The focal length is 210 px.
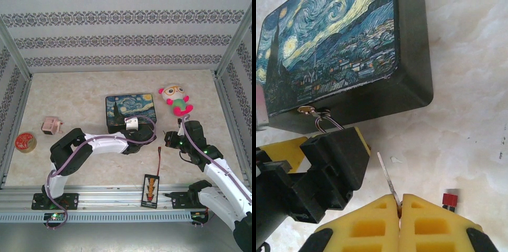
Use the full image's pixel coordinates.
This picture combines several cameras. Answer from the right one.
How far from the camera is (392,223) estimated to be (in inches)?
2.59

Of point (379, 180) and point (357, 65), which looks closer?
point (357, 65)

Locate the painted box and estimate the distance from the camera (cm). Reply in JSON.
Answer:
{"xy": [334, 52], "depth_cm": 21.6}

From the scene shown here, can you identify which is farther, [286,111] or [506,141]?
[286,111]

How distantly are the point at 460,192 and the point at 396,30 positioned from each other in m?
0.16

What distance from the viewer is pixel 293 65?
0.26 meters

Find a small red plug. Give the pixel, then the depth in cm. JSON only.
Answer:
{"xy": [449, 199], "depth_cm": 19.1}

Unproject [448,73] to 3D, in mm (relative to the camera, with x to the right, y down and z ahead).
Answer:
(76, -60, 231)

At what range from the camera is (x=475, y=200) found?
0.18 m

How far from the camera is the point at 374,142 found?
0.877 ft

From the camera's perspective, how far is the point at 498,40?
208 mm

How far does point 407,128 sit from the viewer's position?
0.24m

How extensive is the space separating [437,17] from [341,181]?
8.93 inches

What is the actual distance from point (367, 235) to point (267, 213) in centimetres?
12.4

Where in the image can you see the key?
(387,178)

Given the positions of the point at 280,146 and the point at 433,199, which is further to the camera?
the point at 280,146

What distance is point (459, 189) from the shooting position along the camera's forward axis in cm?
19.6

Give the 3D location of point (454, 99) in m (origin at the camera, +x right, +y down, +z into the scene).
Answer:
(0.079, -0.029, 0.221)

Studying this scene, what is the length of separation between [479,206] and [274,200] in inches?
6.92

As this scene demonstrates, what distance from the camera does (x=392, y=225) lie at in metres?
0.06
